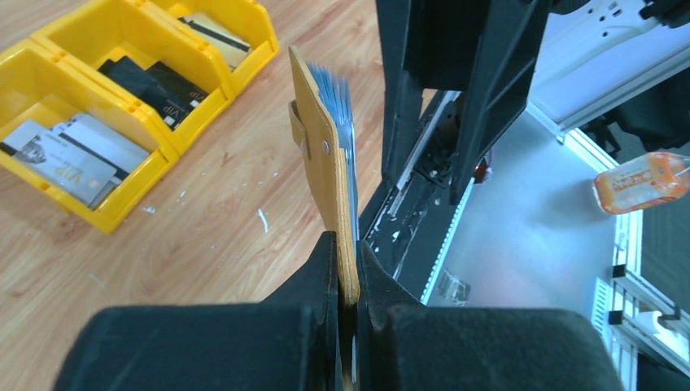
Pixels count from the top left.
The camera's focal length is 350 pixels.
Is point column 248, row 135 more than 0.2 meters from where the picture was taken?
Yes.

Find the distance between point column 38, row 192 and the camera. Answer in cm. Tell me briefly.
Point column 38, row 192 has a depth from the camera of 38.3 centimeters.

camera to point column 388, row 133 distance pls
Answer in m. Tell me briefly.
In camera coordinates, point column 388, row 133 has a depth of 0.145 meters.

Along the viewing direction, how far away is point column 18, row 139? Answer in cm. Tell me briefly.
Looking through the camera, point column 18, row 139 is about 38.2 centimeters away.

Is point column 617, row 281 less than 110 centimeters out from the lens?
Yes.

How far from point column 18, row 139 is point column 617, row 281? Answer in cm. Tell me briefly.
The distance of point column 617, row 281 from point column 18, row 139 is about 101.7 centimeters.

